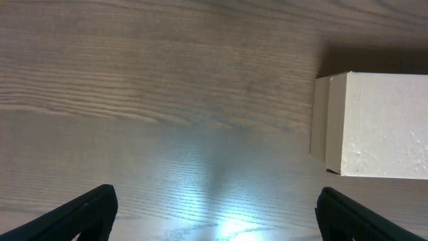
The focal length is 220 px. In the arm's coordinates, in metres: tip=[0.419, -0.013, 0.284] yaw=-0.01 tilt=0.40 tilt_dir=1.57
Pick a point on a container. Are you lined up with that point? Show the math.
Container: at (374, 124)
Where the gripper would land: (215, 130)
Gap right in the image ≈ 0.206 m
Gap up in the image ≈ 0.021 m
Image right, in the arm's axes = (cos(yaw), sin(yaw)) = (cos(-0.01), sin(-0.01)) = (1.000, -0.010)
Image up, in the arm's axes = (-sin(yaw), cos(yaw)) = (0.010, 1.000)
Move = gap right × image right + gap up × image up = 0.206 × (1.000, -0.010) + 0.021 × (0.010, 1.000) = (0.206, 0.019) m
Goal = tip + move = (0.419, -0.013) + (0.206, 0.019) = (0.625, 0.006) m
Distance to move = √(0.206² + 0.019²) = 0.207 m
Lined up (within 0.02 m)? 0.207 ≥ 0.02, so no
